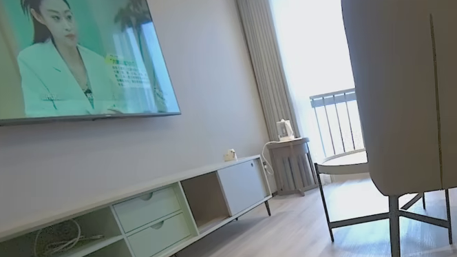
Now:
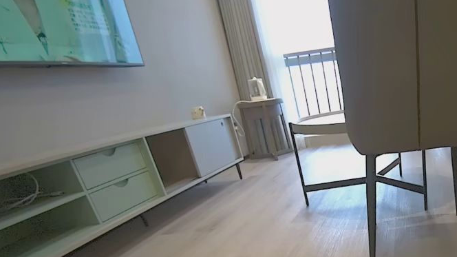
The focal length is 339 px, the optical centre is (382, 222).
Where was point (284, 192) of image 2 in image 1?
[310, 228]
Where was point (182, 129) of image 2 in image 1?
[215, 172]
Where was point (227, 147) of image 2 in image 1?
[256, 186]
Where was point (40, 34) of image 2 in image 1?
[87, 91]
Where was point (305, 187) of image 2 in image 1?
[330, 224]
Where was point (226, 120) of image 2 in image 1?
[256, 160]
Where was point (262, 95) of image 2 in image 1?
[290, 135]
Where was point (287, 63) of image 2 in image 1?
[313, 105]
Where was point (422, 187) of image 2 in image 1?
[446, 221]
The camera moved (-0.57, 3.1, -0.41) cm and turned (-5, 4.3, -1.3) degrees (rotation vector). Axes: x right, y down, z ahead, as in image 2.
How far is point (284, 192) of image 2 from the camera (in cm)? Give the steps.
Match in image 1: (310, 228)
Lens distortion: small
Corrected for the turn = (310, 228) rotated by (5, -4.3, 1.3) degrees = (283, 196)
Shift in y = 196 - 192 = 4 px, too small to triangulate
Depth by eye ≈ 227.7 cm
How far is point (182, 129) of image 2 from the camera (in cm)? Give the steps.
Match in image 1: (215, 172)
Lens distortion: small
Corrected for the turn = (215, 172) rotated by (5, -4.3, 1.3) degrees = (180, 134)
Shift in y = 134 - 129 = 5 px, too small to triangulate
Depth by eye ≈ 205.8 cm
